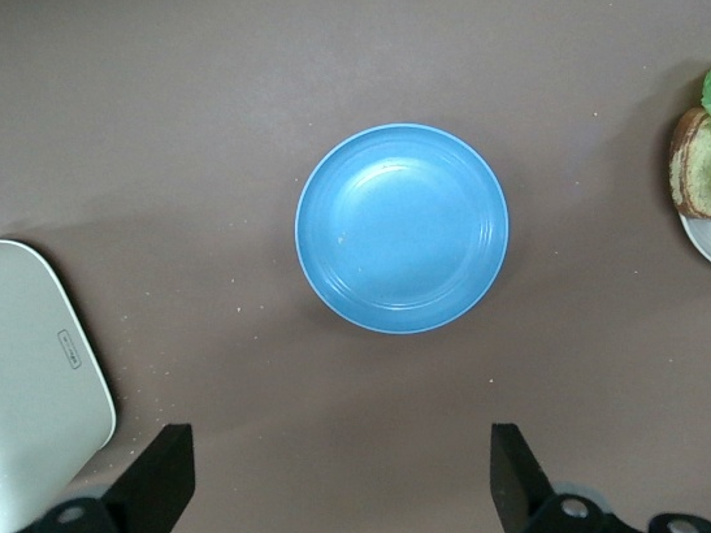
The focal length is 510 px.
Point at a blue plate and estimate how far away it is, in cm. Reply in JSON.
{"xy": [404, 225], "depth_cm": 48.2}
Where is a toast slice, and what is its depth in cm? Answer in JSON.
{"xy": [697, 146], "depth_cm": 43.4}
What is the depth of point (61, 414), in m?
0.42
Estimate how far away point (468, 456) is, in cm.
54.2
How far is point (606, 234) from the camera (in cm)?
49.9
